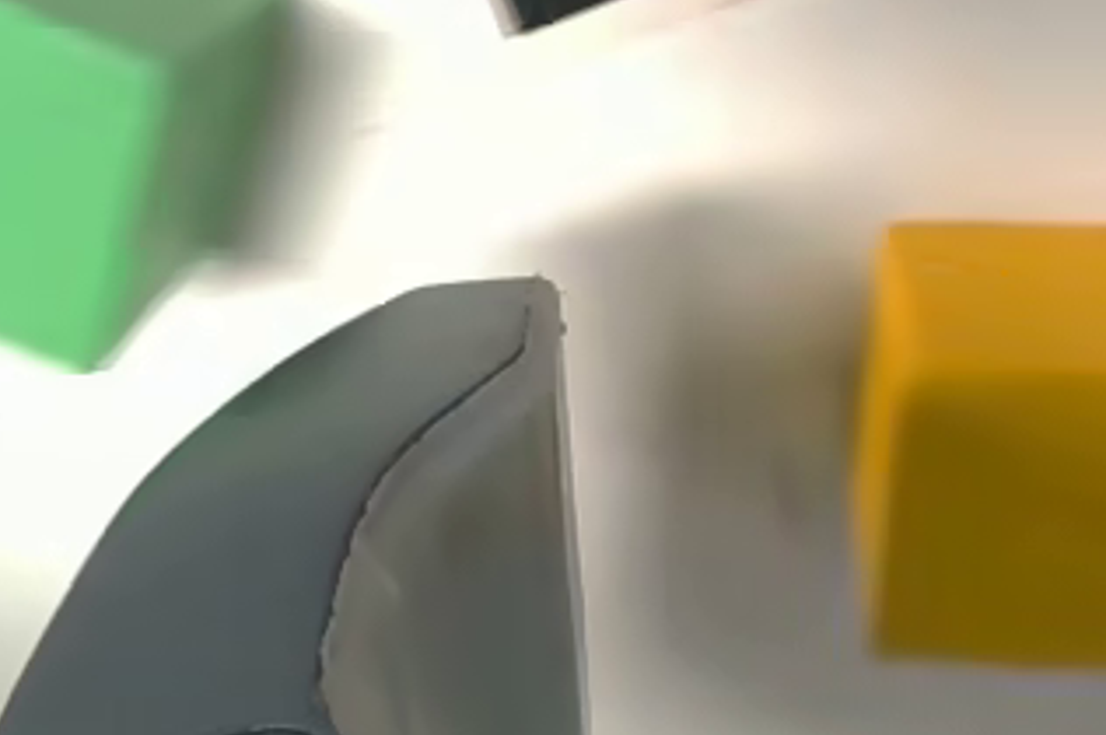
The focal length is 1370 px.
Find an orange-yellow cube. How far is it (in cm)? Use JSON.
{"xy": [1072, 446], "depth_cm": 13.9}
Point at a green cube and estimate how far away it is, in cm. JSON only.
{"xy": [8, 99], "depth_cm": 14.0}
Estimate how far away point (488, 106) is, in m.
0.176
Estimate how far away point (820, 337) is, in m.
0.186
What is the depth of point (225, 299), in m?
0.195
